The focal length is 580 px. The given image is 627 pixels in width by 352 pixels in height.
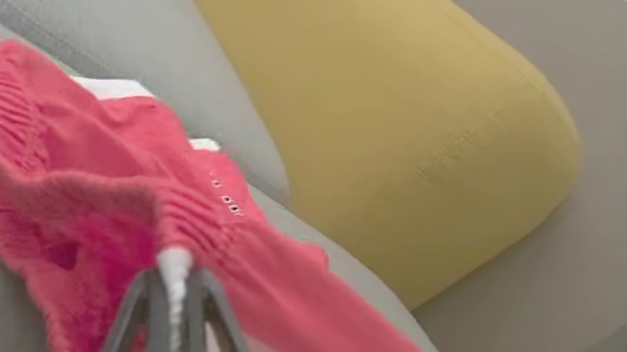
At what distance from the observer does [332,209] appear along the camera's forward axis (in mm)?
858

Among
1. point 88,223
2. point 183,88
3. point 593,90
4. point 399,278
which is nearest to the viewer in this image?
point 88,223

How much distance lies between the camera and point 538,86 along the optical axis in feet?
2.81

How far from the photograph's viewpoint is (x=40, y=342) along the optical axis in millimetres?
170

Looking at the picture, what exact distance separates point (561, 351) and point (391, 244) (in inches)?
11.91

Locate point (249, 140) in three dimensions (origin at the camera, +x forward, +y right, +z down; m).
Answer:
(0.763, -0.083, -0.047)

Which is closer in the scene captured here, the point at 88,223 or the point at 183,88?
the point at 88,223

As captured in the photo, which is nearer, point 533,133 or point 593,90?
point 533,133

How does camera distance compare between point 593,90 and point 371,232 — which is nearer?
point 371,232

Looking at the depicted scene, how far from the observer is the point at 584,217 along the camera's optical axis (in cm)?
100.0

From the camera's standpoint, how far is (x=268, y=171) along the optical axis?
2.523 ft

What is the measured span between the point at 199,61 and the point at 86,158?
619 mm

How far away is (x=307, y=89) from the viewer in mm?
1000

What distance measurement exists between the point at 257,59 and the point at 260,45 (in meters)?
0.03

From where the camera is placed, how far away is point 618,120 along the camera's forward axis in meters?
1.05

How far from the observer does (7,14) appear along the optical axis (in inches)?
19.27

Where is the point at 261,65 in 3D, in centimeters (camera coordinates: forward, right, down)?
(109.7, -9.8, -20.4)

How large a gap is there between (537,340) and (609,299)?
0.372ft

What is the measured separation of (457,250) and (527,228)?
118mm

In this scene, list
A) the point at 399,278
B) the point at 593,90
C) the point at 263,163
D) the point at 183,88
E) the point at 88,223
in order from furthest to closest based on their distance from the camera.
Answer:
1. the point at 593,90
2. the point at 399,278
3. the point at 263,163
4. the point at 183,88
5. the point at 88,223

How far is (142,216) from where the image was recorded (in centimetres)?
14.4

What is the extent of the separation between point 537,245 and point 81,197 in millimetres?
960

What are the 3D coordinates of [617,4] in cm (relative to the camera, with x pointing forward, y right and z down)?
(115.5, 50.7, -29.0)
